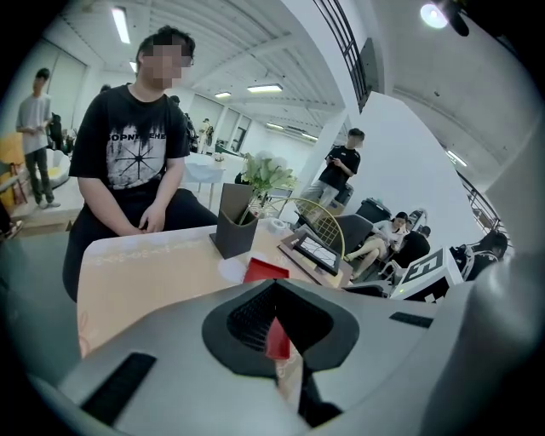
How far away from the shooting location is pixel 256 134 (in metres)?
4.906

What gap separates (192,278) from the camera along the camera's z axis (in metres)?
0.206

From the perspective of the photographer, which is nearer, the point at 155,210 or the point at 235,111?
the point at 155,210

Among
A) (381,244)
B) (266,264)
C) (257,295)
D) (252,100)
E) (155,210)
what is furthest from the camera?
(252,100)

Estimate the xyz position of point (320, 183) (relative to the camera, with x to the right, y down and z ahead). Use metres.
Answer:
(0.745, -0.538, 1.929)

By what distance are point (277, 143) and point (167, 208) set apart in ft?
17.822

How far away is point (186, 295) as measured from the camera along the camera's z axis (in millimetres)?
175

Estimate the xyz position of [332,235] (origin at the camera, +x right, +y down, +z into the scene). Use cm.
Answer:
(36.9, 11.4, 75.8)

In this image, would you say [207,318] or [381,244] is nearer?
[207,318]

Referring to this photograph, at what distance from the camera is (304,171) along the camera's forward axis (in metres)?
2.364

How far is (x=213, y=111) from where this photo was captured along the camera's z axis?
12.355 feet

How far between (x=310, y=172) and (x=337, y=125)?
105.2cm

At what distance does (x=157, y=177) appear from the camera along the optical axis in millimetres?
412

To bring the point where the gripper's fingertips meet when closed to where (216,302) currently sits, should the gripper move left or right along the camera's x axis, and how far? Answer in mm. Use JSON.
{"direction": "left", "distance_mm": 43}

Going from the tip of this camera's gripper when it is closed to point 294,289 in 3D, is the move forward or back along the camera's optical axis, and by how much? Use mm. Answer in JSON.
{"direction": "back", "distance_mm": 26}

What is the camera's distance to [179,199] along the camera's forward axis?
0.485 m

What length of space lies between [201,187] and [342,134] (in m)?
3.626

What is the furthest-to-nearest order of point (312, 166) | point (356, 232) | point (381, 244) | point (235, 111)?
point (235, 111)
point (312, 166)
point (381, 244)
point (356, 232)

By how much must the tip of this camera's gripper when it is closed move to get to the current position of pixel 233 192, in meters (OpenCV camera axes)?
(-0.095, -0.109, 0.161)

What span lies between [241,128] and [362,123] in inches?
176.74

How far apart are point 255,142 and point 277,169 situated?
5617 mm

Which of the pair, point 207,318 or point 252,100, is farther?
point 252,100

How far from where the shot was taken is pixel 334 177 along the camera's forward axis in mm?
1729

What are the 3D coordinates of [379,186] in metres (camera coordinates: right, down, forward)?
(2.203, -0.654, 2.192)

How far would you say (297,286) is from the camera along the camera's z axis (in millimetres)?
89

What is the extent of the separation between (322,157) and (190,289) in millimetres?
2551

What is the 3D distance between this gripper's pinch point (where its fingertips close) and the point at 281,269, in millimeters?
210
